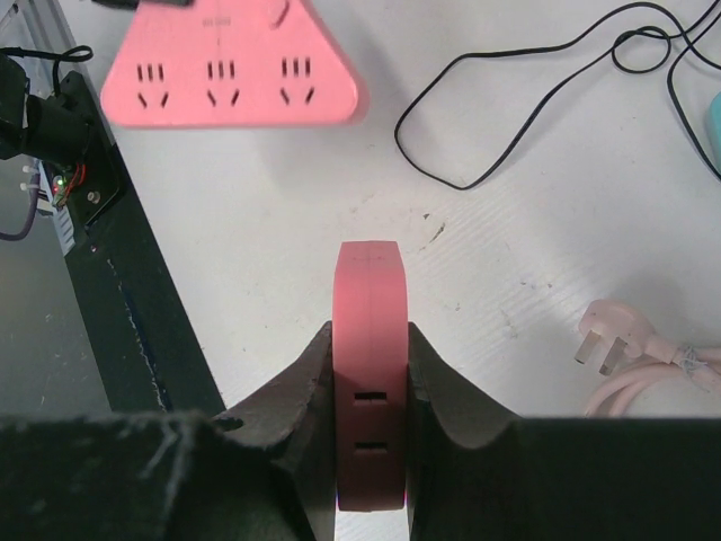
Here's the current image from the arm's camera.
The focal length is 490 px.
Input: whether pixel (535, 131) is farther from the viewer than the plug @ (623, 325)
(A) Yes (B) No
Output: A
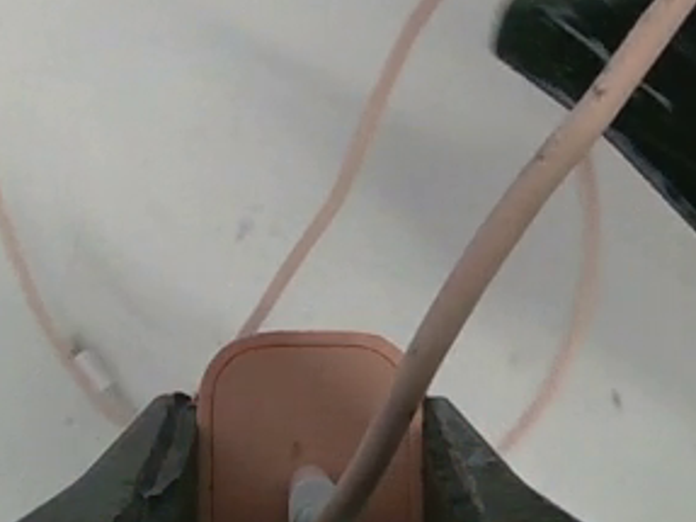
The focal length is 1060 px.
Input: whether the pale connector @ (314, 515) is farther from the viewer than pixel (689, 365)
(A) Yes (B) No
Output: B
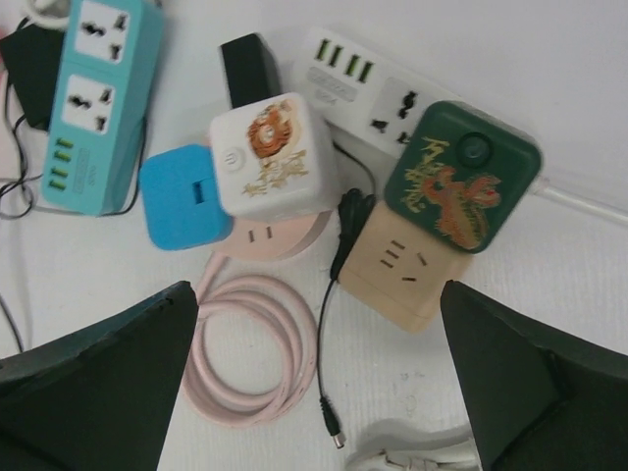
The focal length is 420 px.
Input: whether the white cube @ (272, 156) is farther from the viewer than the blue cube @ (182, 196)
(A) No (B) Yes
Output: A
